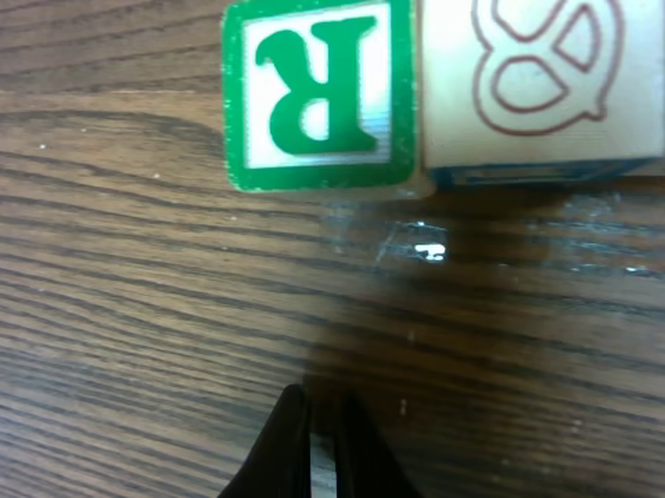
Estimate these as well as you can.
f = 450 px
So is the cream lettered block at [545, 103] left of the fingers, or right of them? right
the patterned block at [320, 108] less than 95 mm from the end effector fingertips yes
